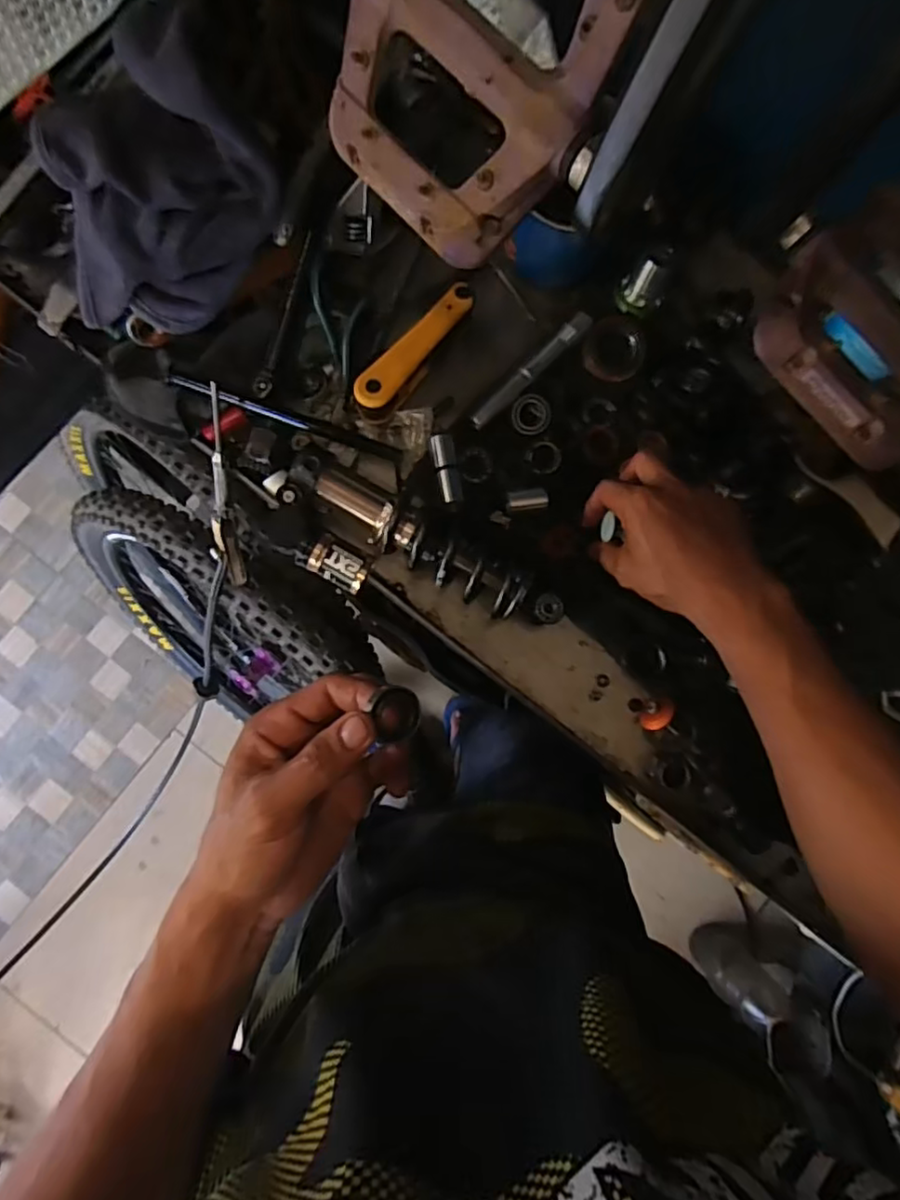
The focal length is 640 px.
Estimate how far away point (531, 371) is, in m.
0.518
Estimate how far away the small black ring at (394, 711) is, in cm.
30.6
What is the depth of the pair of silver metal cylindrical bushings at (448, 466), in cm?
51.4
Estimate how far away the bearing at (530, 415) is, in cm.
52.8
